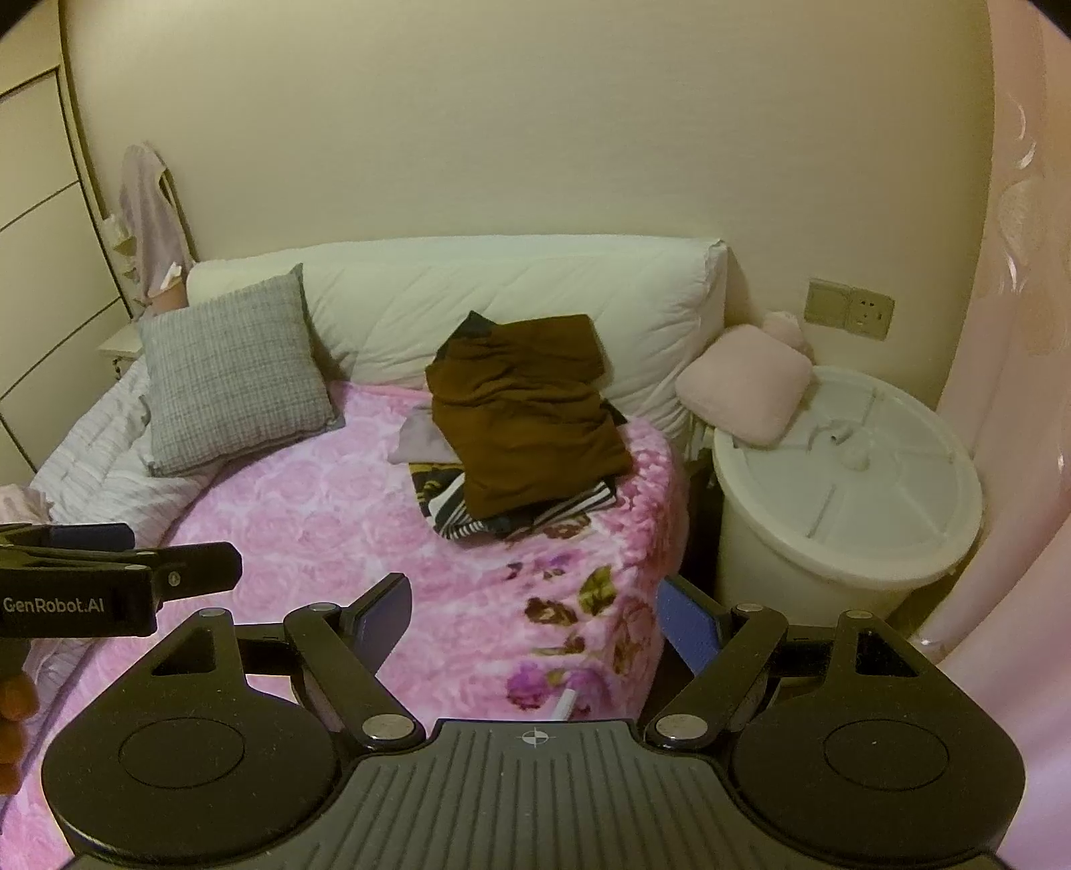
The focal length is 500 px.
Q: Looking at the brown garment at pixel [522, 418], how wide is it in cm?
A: 24.2
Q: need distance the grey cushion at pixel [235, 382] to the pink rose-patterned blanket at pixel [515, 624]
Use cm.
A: 72.8
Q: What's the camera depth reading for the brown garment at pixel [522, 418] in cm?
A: 73.1
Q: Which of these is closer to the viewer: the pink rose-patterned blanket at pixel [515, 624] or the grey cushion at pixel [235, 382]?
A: pink rose-patterned blanket
